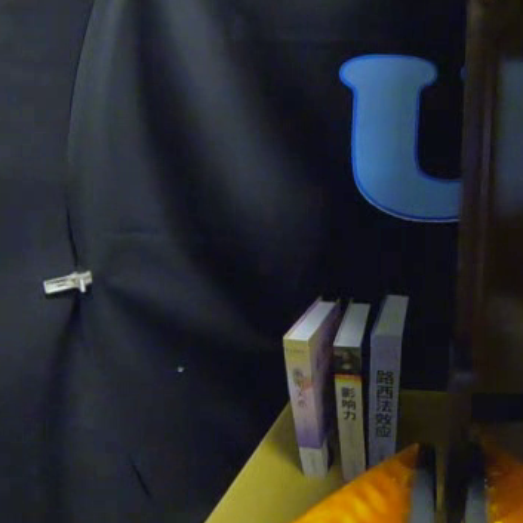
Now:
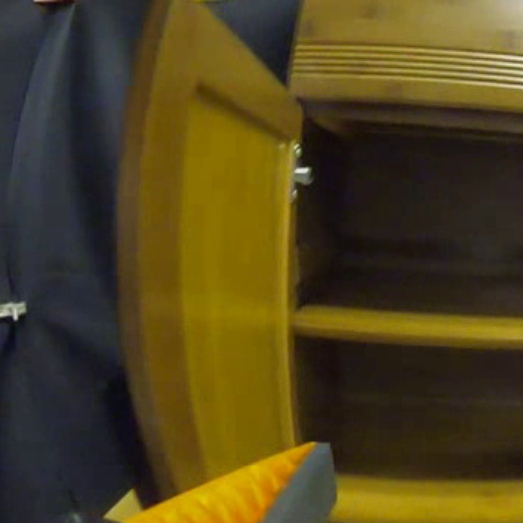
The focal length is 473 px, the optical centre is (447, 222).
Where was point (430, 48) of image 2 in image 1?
out of view
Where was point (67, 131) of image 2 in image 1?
[134, 78]
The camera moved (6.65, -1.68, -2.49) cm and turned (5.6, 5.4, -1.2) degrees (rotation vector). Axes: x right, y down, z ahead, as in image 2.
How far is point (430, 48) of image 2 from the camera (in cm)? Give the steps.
Match in image 1: out of view, so can't triangulate
Estimated depth ~ 18.6 cm
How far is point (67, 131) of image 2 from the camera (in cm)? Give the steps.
Match in image 1: (134, 78)
Lens distortion: too large to triangulate
Estimated depth ~ 34.5 cm
